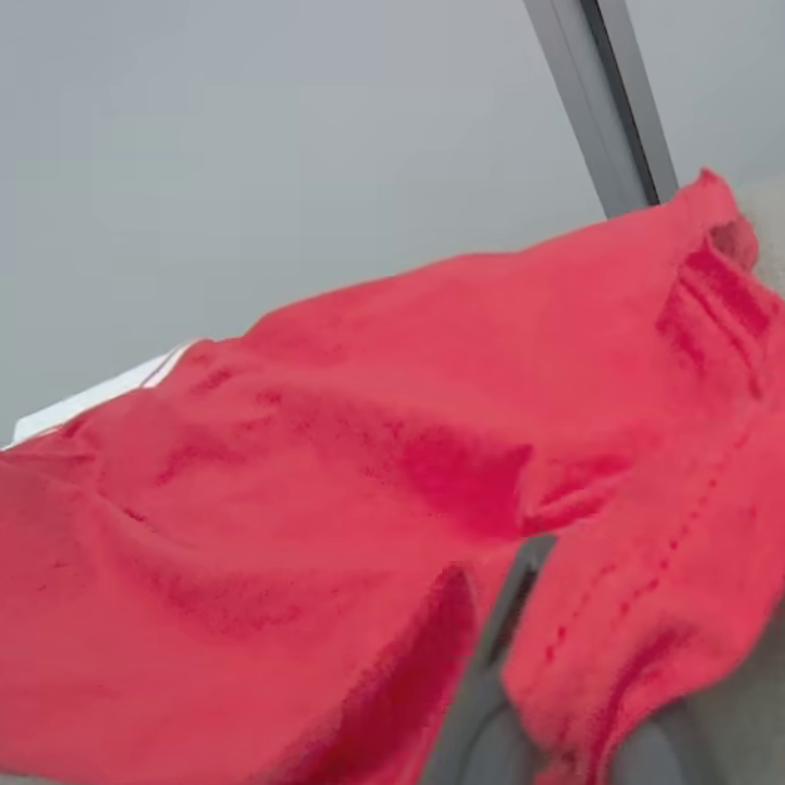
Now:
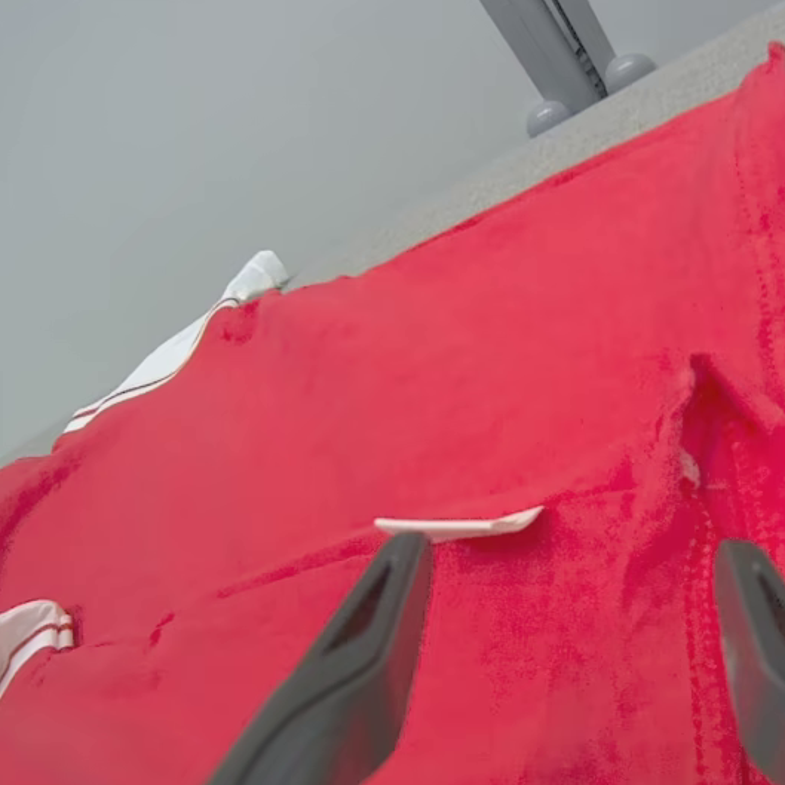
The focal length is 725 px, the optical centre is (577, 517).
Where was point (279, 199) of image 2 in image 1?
[339, 266]
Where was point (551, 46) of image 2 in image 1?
[625, 181]
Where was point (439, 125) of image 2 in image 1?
[508, 229]
